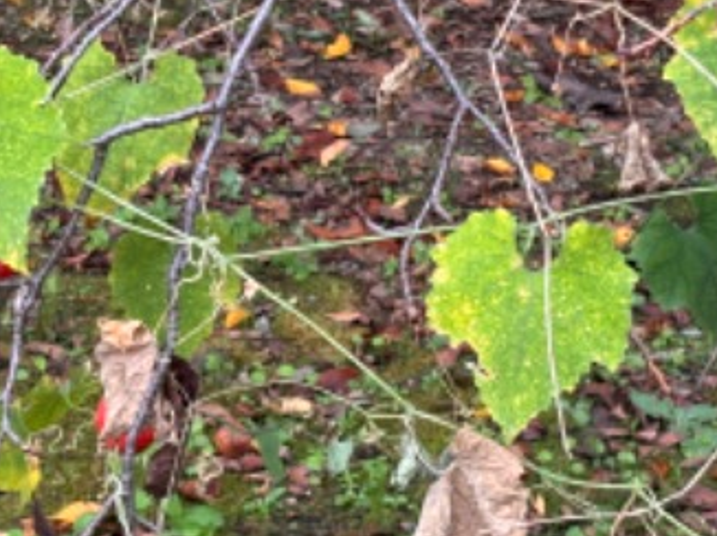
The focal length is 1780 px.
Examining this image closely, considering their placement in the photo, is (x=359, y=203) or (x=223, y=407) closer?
(x=223, y=407)

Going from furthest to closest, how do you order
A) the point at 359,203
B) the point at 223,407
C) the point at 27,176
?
1. the point at 359,203
2. the point at 223,407
3. the point at 27,176

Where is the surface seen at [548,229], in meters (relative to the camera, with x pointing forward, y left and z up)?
(1.20, -0.13, 0.03)

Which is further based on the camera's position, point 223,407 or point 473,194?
point 473,194

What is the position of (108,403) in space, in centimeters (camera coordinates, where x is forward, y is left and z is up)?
(124, 18, -9)

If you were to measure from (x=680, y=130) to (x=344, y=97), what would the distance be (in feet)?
2.93

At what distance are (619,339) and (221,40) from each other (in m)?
3.74

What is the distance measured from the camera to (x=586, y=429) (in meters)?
3.60

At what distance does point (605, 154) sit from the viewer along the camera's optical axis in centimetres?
466

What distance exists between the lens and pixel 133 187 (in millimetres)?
1369

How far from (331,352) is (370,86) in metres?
1.25

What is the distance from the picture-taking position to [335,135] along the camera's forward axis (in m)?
4.56

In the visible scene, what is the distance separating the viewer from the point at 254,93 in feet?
15.3

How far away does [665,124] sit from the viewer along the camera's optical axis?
4.80m

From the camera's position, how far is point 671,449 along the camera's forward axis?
3573 millimetres

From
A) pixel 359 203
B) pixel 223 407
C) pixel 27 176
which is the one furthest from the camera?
pixel 359 203

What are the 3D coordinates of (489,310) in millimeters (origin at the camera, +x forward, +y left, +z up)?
(1173, -85, -28)

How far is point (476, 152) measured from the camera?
15.0ft

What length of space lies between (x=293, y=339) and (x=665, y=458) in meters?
0.80

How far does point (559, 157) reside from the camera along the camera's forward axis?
4.59m

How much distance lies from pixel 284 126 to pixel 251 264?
78cm

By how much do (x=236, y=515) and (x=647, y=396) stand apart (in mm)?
964
